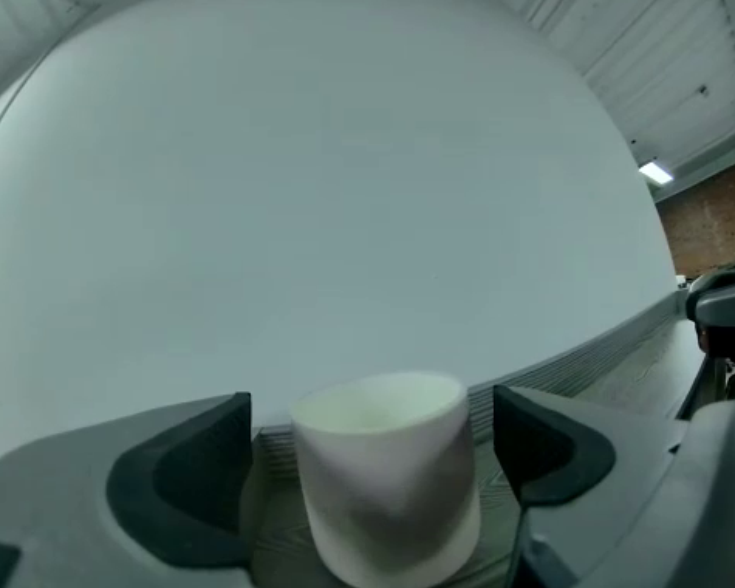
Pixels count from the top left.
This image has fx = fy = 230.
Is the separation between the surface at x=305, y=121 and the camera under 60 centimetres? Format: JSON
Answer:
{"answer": true}
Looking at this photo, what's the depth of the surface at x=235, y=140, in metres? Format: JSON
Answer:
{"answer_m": 0.245}
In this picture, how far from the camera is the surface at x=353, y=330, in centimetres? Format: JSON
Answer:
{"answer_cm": 28.8}
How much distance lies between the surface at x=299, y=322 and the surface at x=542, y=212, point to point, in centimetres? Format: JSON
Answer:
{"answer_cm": 41.0}
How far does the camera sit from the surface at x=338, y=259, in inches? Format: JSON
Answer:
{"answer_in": 10.9}
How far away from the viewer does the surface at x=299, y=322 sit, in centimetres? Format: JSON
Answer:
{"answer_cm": 27.7}
